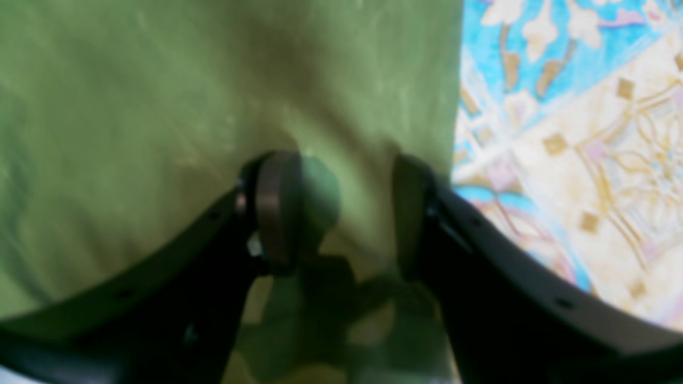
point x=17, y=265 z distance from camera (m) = 0.140
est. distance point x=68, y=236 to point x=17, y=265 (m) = 0.032
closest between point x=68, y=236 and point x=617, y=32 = point x=617, y=32
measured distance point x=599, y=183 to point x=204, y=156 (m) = 0.169
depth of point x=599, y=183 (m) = 0.119
